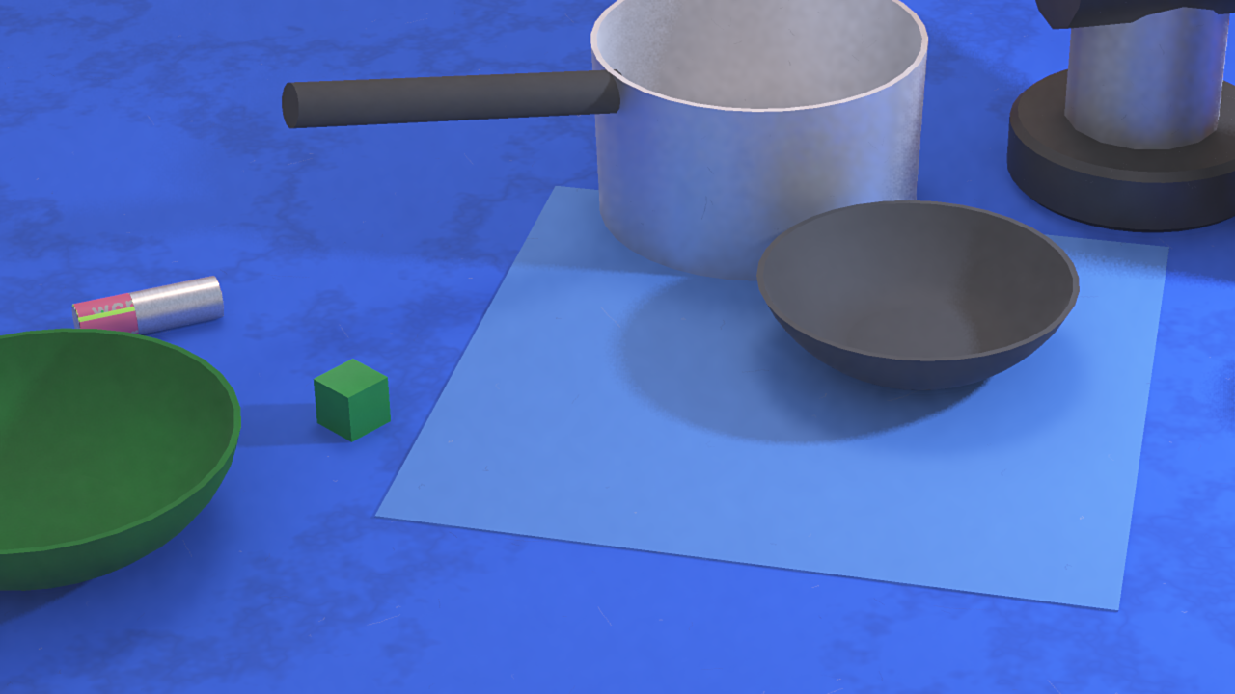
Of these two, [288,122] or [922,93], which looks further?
[922,93]

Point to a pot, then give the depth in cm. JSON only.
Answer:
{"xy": [692, 154], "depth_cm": 133.5}

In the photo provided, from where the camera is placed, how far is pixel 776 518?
3.903 ft

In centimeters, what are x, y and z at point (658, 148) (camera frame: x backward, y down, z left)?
(-134.4, -9.7, -2.0)

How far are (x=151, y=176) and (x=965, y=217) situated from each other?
440 millimetres

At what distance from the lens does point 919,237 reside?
1348mm

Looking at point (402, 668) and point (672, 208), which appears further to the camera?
point (672, 208)

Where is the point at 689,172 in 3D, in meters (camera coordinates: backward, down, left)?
(-1.341, -0.085, -0.035)

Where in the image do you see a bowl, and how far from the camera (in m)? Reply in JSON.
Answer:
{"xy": [918, 291], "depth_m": 1.341}

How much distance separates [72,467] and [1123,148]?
556 millimetres

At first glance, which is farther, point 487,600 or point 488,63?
point 488,63

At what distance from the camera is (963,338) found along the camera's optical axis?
1307 millimetres

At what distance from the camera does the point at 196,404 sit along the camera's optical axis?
121.9 centimetres

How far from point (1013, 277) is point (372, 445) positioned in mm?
321

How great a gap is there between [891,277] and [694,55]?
20.0cm

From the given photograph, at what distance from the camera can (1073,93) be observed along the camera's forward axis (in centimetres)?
142.3

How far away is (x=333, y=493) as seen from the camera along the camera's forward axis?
121.3cm

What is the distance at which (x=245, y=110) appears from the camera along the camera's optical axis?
1539 mm

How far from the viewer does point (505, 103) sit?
4.338 feet
